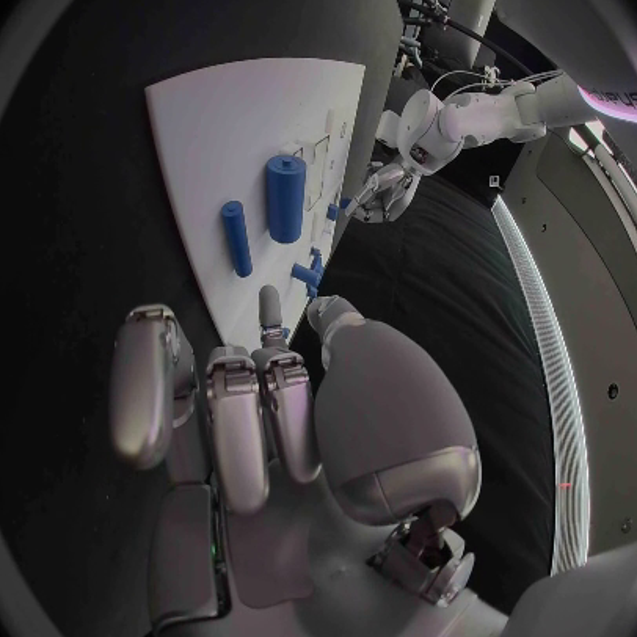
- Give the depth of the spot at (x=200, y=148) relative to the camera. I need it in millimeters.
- 91 millimeters
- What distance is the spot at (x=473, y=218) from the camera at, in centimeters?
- 185.0 centimeters
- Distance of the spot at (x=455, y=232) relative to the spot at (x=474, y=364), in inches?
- 42.9 inches
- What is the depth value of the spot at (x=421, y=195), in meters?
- 1.808 meters
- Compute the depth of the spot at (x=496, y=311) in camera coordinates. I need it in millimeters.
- 1197 millimeters
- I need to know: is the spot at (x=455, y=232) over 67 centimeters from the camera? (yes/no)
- yes
